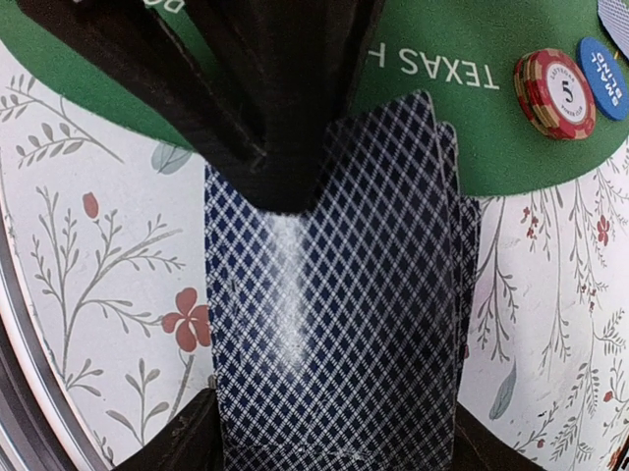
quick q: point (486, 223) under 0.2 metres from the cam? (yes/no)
yes
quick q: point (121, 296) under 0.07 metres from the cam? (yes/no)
no
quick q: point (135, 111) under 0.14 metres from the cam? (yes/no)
yes
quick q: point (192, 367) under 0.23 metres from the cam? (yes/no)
yes
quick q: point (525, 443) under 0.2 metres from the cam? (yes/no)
yes
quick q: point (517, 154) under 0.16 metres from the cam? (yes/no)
yes
